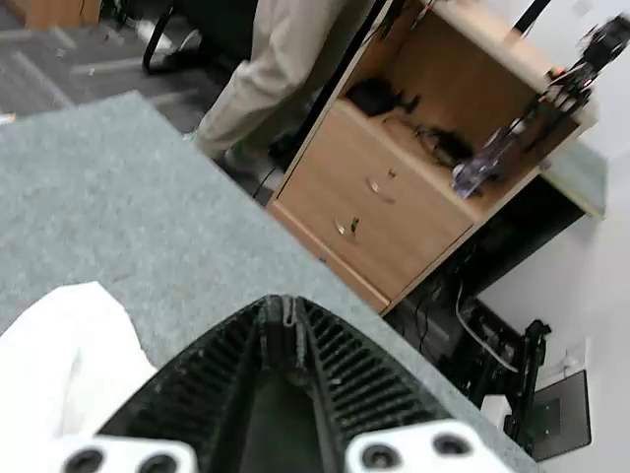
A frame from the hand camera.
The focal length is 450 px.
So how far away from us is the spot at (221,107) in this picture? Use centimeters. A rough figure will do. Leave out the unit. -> 145
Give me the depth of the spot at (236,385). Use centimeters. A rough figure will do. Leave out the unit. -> 9
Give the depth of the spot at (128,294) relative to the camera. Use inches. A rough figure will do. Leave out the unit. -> 19
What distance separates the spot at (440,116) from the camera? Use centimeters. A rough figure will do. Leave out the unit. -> 125
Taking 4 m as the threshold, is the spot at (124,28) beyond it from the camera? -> no
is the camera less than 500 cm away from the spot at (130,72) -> yes
